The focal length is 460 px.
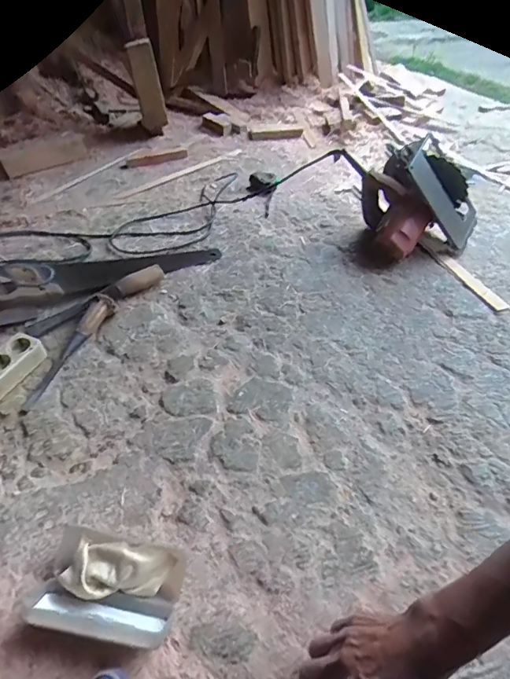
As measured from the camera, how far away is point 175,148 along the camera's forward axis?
1.411 meters

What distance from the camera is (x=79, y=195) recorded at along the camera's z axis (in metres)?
1.268

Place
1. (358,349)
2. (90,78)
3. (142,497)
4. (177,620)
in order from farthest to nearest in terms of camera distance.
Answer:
(90,78)
(358,349)
(142,497)
(177,620)

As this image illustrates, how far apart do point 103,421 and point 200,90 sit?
139.9 centimetres

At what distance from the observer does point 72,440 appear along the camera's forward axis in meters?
0.707

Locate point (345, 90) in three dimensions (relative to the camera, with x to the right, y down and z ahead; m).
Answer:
(0.330, -0.904, 1.680)

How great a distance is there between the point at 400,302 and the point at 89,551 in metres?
0.691

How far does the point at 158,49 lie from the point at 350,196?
3.452ft

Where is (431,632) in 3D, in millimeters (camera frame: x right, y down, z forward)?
(154, 256, 405)

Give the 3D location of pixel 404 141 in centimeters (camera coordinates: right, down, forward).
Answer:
(47.5, -62.9, 146.6)

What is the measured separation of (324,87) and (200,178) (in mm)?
720

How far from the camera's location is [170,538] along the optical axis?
0.604 m

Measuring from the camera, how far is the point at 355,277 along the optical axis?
3.237 feet

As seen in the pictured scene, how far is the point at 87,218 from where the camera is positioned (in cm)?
117.7

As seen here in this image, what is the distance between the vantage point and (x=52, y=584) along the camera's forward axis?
1.789ft

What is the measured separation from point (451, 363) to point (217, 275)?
49.9 cm

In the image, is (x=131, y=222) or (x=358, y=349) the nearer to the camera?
(x=358, y=349)

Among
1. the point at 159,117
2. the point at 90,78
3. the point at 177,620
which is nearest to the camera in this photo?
the point at 177,620

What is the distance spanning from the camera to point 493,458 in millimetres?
669

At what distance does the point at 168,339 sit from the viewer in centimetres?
85.9

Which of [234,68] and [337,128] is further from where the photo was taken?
[234,68]

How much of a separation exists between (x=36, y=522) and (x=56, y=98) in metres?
1.446

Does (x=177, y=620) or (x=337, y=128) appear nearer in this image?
(x=177, y=620)
